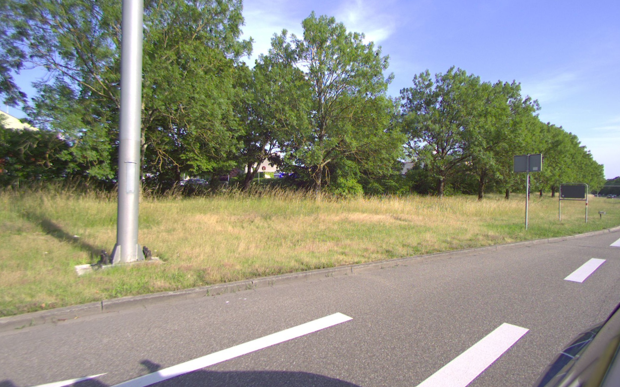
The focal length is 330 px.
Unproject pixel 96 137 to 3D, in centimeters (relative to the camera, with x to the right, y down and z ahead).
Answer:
(-1201, -305, 1843)

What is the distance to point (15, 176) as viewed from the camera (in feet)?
65.2

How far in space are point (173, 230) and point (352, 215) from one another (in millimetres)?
7196

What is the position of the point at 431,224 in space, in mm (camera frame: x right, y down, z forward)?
(4615, 1139, 12803)

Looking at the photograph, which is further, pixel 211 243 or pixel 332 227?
pixel 332 227

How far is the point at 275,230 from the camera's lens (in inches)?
384

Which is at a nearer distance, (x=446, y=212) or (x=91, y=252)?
(x=91, y=252)

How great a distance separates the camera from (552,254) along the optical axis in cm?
804

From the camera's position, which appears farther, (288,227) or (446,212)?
(446,212)

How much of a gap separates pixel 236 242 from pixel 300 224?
3.34m

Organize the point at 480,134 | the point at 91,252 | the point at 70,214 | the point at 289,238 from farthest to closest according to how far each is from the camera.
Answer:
the point at 480,134
the point at 70,214
the point at 289,238
the point at 91,252

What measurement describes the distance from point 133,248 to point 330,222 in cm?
637

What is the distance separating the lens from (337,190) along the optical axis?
976 inches

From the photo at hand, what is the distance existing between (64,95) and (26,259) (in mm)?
8390

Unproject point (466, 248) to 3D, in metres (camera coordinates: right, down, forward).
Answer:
(3.87, 1.30, 8.32)

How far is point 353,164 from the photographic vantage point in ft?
87.1

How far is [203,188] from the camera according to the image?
26.9m

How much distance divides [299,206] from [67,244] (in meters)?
8.28

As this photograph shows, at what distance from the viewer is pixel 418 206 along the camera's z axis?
19.1 m

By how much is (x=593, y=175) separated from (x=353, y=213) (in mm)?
67717

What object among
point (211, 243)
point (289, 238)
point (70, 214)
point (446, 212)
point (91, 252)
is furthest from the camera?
point (446, 212)

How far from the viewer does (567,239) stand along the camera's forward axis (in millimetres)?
10649

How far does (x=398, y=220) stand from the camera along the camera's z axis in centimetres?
1341
